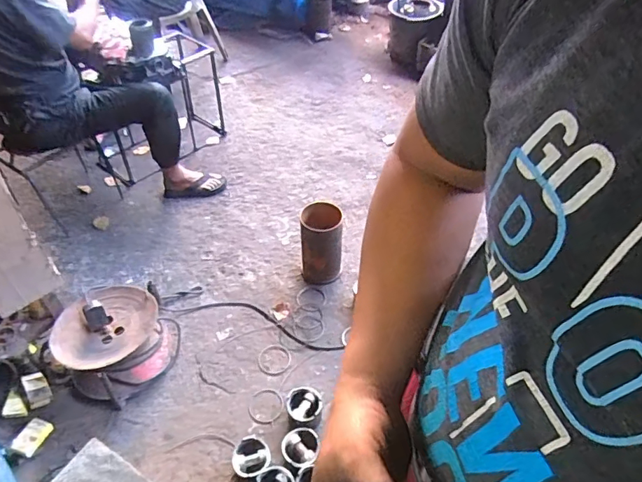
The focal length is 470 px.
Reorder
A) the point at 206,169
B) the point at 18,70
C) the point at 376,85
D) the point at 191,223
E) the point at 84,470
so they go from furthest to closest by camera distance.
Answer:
the point at 376,85, the point at 206,169, the point at 191,223, the point at 18,70, the point at 84,470

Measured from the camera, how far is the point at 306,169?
211.3 centimetres

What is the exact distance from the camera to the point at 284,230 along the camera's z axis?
6.100ft

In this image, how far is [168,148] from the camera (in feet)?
6.112

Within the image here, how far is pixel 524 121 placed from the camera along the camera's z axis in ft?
0.726

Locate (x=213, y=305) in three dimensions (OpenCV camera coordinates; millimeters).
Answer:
(-369, 219, 1618)

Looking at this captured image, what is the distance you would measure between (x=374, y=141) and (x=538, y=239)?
6.850 ft

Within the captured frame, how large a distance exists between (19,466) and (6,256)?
0.555m

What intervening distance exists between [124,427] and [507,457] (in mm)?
1283

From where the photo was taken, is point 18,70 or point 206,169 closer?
point 18,70

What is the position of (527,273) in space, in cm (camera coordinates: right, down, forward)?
(10.2, 1.6, 23.4)

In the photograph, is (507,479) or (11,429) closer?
(507,479)

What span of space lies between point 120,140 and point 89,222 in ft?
1.674

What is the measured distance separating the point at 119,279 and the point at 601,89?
1.750 metres

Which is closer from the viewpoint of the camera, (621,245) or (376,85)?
(621,245)

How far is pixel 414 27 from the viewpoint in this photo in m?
2.595

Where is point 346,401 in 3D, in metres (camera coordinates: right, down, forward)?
(0.020, 0.126, 0.372)

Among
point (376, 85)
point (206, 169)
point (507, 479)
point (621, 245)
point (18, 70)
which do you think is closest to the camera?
point (621, 245)

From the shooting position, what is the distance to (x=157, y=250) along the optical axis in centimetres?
179.1

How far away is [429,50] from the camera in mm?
2642

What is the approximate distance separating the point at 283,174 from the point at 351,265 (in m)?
0.593

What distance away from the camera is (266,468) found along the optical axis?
1195 mm

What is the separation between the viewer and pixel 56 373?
4.686ft
